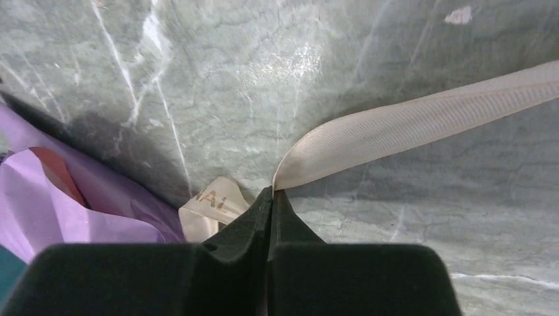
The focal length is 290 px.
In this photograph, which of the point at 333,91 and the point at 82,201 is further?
the point at 82,201

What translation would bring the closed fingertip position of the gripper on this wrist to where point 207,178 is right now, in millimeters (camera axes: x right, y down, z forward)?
(-42, -6, 26)

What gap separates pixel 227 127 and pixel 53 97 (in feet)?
0.45

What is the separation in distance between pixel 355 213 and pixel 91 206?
0.573 feet

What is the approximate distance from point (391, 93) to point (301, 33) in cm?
3.3

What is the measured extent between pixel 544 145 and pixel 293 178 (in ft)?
0.29

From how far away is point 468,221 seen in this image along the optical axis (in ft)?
0.37

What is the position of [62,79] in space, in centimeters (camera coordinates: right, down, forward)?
(-12.7, -4.4, 16.2)

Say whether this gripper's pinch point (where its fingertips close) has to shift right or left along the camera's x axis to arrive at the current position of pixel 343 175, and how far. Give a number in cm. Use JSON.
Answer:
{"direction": "right", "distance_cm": 3.1}

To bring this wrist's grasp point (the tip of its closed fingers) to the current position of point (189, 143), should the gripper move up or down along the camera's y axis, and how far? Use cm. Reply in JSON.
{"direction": "up", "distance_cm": 2.6}

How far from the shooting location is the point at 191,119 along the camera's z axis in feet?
0.46

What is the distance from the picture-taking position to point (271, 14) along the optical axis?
0.280 ft

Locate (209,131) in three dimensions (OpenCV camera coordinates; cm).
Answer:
(-3.7, -1.2, 14.1)

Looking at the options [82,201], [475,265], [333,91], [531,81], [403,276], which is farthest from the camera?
[82,201]

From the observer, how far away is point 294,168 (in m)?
0.13

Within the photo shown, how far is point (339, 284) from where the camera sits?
1.18 inches

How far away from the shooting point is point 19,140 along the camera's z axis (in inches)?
8.14

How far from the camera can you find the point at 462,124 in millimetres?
85

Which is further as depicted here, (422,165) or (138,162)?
(138,162)

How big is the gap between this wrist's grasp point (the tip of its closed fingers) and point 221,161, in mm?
33

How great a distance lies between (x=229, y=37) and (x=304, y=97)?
33 mm

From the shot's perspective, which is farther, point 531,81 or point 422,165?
point 422,165

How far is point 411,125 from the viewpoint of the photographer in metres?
0.09

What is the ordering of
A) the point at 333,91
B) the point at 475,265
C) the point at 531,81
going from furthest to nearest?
the point at 475,265, the point at 333,91, the point at 531,81

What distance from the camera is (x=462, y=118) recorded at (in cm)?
8.3

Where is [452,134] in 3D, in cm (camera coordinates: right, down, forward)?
(5.3, -0.7, 8.9)

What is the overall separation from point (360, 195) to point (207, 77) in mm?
83
